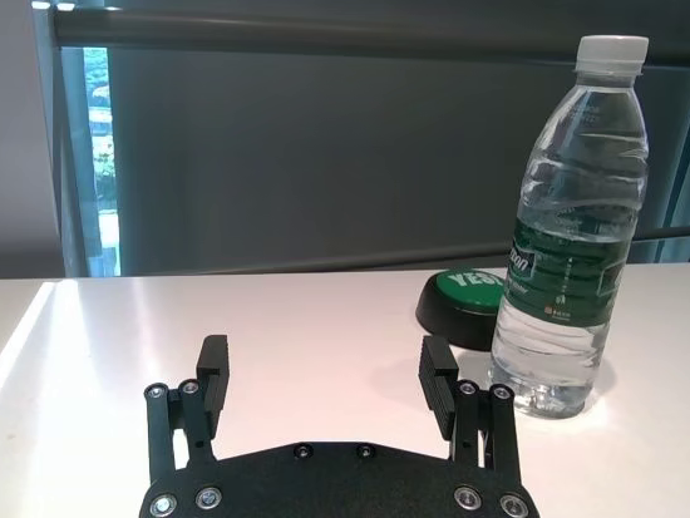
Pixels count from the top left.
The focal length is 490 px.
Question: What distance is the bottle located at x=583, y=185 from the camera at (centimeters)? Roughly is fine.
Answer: 26cm.

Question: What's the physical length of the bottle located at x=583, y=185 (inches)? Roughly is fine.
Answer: 9in.

